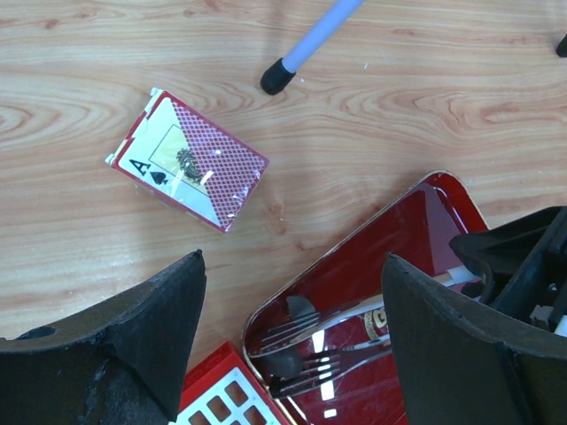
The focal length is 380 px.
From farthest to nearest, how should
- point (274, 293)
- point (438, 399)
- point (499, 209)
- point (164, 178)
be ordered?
point (499, 209)
point (274, 293)
point (164, 178)
point (438, 399)

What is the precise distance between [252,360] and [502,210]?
0.284 meters

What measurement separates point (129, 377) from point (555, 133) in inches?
18.77

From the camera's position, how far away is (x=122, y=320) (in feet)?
0.269

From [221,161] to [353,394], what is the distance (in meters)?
0.215

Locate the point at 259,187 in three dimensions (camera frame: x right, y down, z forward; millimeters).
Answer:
(-19, -20, 305)

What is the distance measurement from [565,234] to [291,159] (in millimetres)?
195

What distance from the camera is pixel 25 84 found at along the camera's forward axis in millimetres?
265

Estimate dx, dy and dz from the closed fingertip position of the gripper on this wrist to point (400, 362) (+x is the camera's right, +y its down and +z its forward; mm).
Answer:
(34, 30, -28)

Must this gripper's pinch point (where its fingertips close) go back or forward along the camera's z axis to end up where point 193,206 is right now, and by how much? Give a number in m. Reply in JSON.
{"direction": "forward", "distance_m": 0.121}

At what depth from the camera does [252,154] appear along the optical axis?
285mm

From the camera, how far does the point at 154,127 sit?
0.266m

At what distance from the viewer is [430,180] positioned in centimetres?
34.2

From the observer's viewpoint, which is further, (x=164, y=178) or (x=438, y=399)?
(x=164, y=178)

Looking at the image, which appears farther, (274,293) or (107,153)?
(274,293)

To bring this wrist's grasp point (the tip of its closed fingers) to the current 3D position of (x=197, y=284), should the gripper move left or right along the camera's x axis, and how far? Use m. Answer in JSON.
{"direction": "left", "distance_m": 0.034}

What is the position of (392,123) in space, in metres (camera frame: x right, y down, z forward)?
(0.099, -0.081, 0.345)

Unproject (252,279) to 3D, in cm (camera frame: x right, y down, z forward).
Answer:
(-2.4, 5.2, 29.8)

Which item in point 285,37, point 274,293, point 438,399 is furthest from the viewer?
point 285,37

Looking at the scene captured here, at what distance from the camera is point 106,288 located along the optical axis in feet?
0.881

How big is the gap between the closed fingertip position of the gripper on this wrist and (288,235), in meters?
0.160

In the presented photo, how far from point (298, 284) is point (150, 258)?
4.42 inches

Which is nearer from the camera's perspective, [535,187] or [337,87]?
[337,87]

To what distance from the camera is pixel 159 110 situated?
10.56 inches

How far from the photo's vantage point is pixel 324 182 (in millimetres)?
322

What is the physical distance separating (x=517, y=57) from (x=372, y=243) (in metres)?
0.267

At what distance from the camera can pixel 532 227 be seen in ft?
0.731
